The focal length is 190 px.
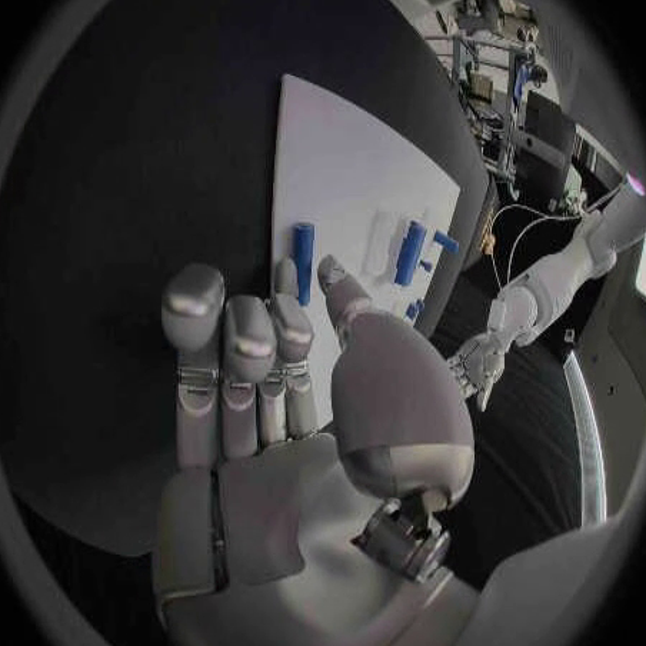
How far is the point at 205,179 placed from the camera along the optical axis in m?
0.08

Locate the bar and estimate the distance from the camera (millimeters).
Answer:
[303,262], 130 millimeters

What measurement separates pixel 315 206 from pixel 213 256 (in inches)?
3.01

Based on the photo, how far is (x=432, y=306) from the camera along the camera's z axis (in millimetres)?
555

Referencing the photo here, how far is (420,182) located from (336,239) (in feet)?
0.49

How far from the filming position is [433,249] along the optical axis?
1.054ft

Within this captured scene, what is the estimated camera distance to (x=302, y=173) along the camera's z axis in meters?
0.11

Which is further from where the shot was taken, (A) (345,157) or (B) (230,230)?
(A) (345,157)

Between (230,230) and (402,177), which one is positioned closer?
(230,230)

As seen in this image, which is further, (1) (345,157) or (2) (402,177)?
(2) (402,177)

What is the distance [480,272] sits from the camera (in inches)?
86.60

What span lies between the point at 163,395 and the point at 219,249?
0.10 m

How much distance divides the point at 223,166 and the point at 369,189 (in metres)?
0.13

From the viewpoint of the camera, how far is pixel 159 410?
0.387 ft

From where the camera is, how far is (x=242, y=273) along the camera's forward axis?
0.12 m

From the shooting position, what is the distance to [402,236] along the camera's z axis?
0.23m

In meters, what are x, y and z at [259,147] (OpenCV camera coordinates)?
(-0.036, -0.081, 0.090)

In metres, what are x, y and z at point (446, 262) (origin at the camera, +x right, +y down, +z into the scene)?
(0.329, -0.129, 0.444)
